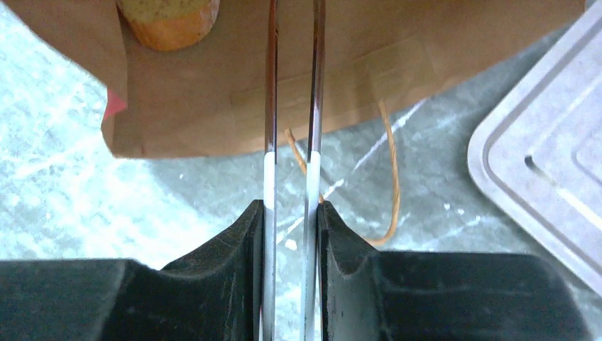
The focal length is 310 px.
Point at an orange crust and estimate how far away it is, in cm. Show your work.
Location: (168, 35)
Edge pixels: (136, 36), (215, 20)
Span in pixels = sqrt((215 - 136)^2 + (36 - 20)^2) = 81 px
Real span: about 6.5 cm
Depth = focal length * real span / span in pixels = 310 * 6.5 / 81 = 24.9 cm
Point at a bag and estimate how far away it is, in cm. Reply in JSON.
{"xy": [408, 46], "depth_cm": 22.8}
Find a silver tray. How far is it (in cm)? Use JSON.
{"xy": [536, 141], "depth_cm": 22.8}
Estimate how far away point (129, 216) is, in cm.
25.2
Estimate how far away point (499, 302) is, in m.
0.031
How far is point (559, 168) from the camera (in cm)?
22.5
